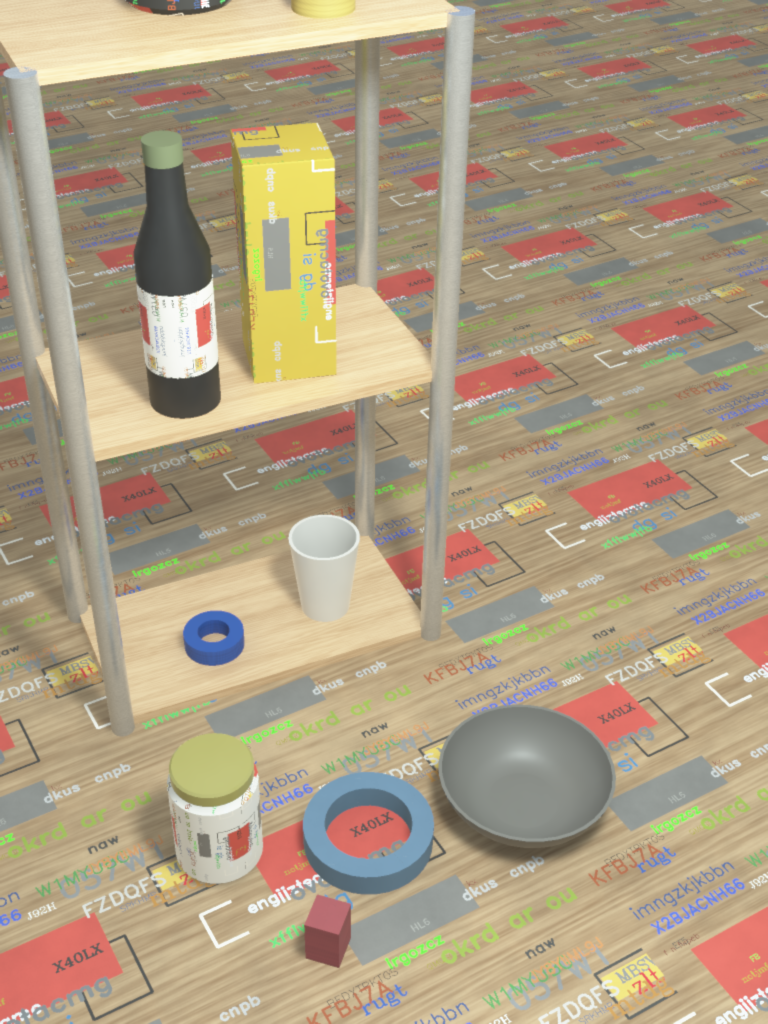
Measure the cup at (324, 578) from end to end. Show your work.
Actual size ≈ 10.8 cm
Edges: (324, 515), (324, 621)
Apparent size = 621 − 515 = 106 px
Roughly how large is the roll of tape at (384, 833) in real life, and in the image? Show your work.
Actual size ≈ 11.1 cm
Edges: (303, 833), (433, 833)
Apparent size = 433 − 303 = 130 px
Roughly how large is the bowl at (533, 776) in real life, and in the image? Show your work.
Actual size ≈ 15.5 cm
Edges: (439, 776), (615, 776)
Apparent size = 615 − 439 = 176 px
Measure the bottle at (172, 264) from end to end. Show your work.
Actual size ≈ 23.4 cm
Edges: (158, 131), (189, 417)
Apparent size = √((189 − 158)² + (417 − 131)²) = 288 px
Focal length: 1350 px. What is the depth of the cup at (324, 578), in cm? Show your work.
Depth = focal length × actual size / apparent size = 1350 × 10.8 / 106 = 137.5 cm
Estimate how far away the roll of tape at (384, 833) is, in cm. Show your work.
Depth = focal length × actual size / apparent size = 1350 × 11.1 / 130 = 115.3 cm
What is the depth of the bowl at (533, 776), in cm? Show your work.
Depth = focal length × actual size / apparent size = 1350 × 15.5 / 176 = 118.9 cm
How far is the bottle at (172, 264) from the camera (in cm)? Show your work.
Depth = focal length × actual size / apparent size = 1350 × 23.4 / 288 = 109.7 cm
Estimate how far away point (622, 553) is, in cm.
149.1
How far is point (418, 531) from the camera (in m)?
1.516
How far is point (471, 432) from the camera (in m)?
1.668
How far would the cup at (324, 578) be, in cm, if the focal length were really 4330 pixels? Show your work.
Depth = focal length × actual size / apparent size = 4330 × 10.8 / 106 = 441.2 cm
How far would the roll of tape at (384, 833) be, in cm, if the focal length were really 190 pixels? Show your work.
Depth = focal length × actual size / apparent size = 190 × 11.1 / 130 = 16.2 cm
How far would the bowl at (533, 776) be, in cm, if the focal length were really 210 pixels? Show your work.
Depth = focal length × actual size / apparent size = 210 × 15.5 / 176 = 18.5 cm
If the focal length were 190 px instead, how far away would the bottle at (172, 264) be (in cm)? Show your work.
Depth = focal length × actual size / apparent size = 190 × 23.4 / 288 = 15.4 cm
